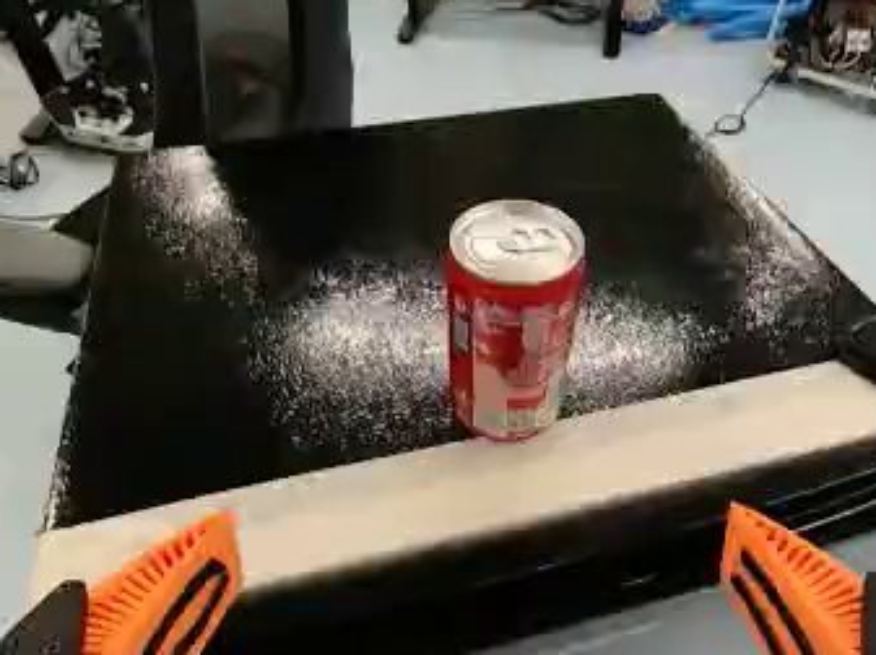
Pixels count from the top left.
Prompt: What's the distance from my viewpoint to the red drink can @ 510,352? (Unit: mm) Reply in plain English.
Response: The distance between the lens and the red drink can @ 510,352 is 264 mm.

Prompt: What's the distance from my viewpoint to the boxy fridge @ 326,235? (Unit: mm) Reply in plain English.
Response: The distance between the lens and the boxy fridge @ 326,235 is 429 mm.

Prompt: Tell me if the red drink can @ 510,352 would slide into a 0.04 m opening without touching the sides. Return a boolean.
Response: False

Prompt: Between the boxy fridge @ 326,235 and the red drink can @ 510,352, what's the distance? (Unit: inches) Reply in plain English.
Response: The Euclidean distance from the boxy fridge @ 326,235 to the red drink can @ 510,352 measures 8.8 in.

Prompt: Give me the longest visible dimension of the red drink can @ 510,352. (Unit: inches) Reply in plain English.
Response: Physically, the red drink can @ 510,352 is about 4.4 in in length.

